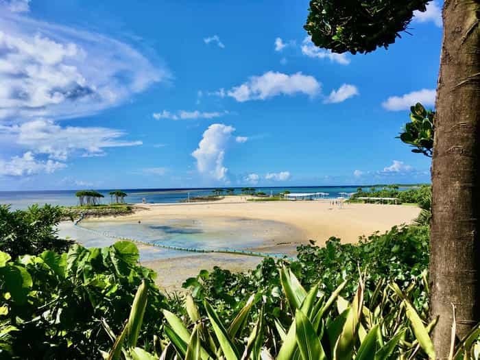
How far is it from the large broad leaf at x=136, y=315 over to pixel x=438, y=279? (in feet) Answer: It comes to 5.3 ft.
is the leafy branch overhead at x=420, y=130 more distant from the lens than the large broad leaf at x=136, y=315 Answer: Yes.
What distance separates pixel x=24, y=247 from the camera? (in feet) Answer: Roughly 12.3 ft from the viewpoint.
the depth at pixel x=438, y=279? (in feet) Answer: The camera is 7.2 ft from pixel x=438, y=279.
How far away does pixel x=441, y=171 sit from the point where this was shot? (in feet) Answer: The depth is 7.3 ft.
